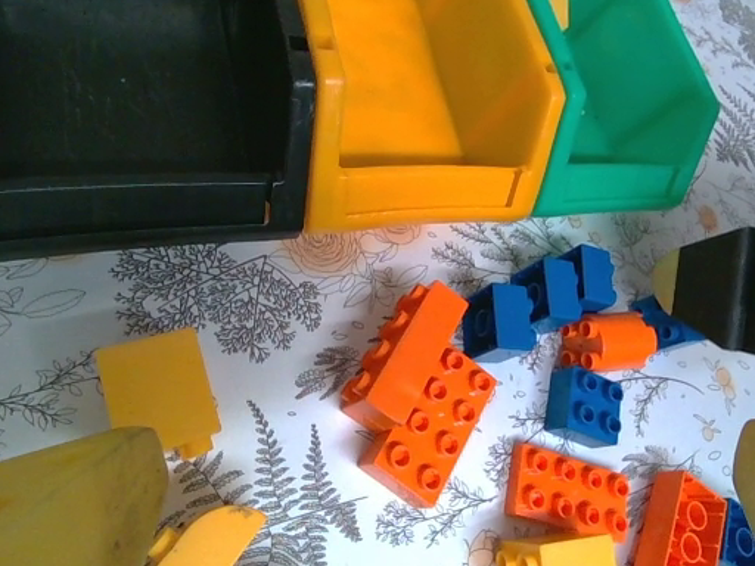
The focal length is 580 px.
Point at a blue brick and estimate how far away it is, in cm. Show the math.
Location: (583, 411)
Endpoints: (579, 443), (590, 371)
Apparent size = √((590 - 579)² + (443 - 371)²) = 73 px
True size ≈ 3.6 cm
Depth = focal length · true size / apparent size = 580 · 3.6 / 73 = 28.6 cm
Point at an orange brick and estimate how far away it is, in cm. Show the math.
Location: (566, 493)
Endpoints: (560, 527), (578, 460)
Apparent size = √((578 - 560)² + (527 - 460)²) = 69 px
True size ≈ 3.1 cm
Depth = focal length · true size / apparent size = 580 · 3.1 / 69 = 26.1 cm
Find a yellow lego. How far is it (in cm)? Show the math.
Location: (154, 378)
Endpoints: (144, 339), (172, 449)
Apparent size = √((172 - 144)² + (449 - 339)²) = 114 px
True size ≈ 3.8 cm
Depth = focal length · true size / apparent size = 580 · 3.8 / 114 = 19.3 cm
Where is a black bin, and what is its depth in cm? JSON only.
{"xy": [140, 80], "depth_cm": 26.0}
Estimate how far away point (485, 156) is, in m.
0.312
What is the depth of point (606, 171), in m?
0.316
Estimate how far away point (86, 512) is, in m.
0.075
